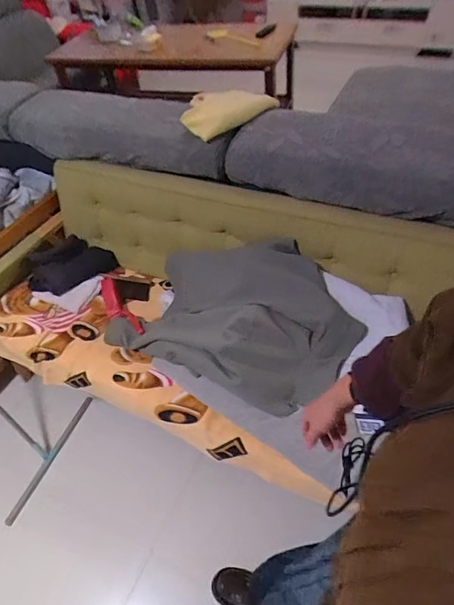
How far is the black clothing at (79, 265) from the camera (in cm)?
157.6
